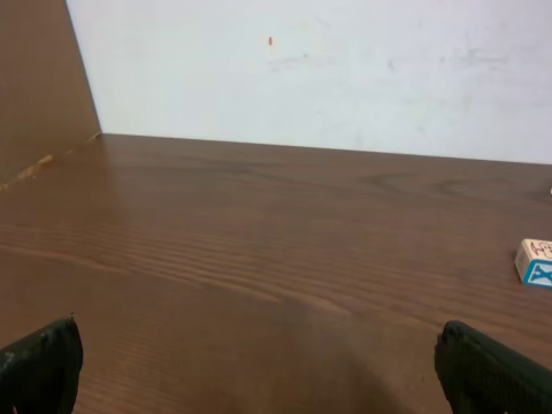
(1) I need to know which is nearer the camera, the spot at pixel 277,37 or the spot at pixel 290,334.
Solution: The spot at pixel 290,334
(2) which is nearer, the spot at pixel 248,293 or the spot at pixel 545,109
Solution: The spot at pixel 248,293
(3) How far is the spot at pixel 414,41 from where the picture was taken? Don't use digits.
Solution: Fifty-one centimetres
